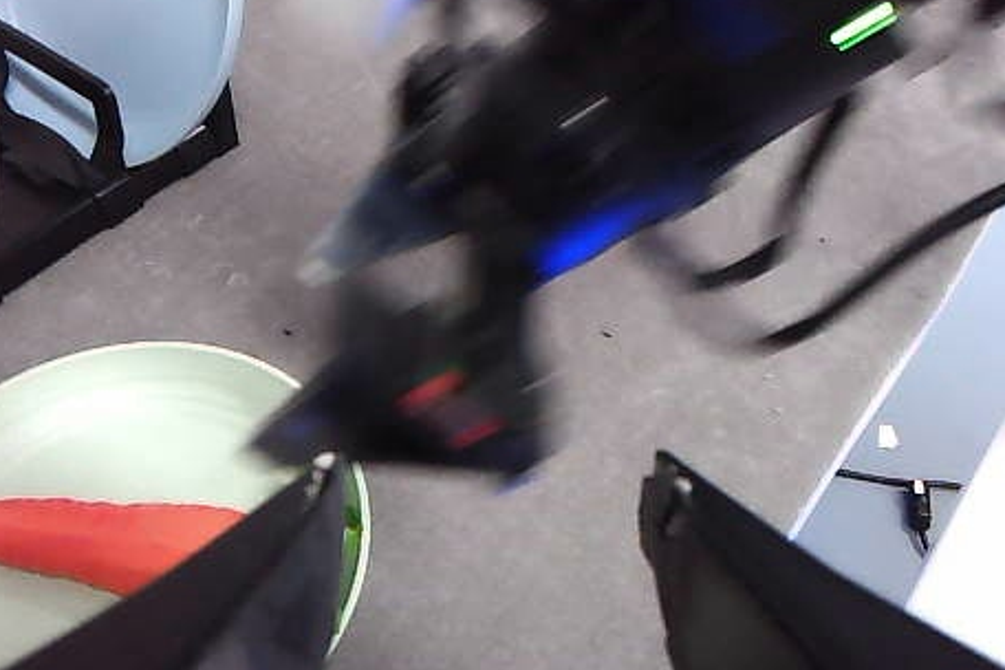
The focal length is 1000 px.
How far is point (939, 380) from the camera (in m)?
1.379
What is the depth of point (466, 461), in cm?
24.4
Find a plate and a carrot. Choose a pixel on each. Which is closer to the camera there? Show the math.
Plate: pixel (106, 419), depth ≈ 45.5 cm
Carrot: pixel (84, 536), depth ≈ 39.5 cm
Compare the depths: 39.5 < 45.5
Closer: carrot
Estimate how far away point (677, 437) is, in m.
0.479
